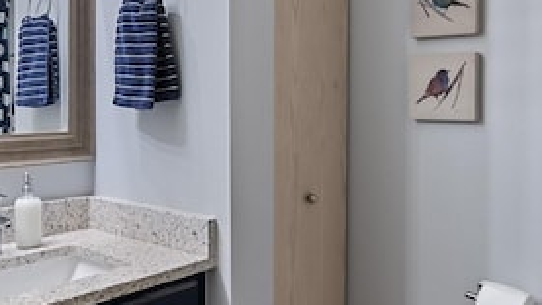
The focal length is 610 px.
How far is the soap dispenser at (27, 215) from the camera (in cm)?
183.4
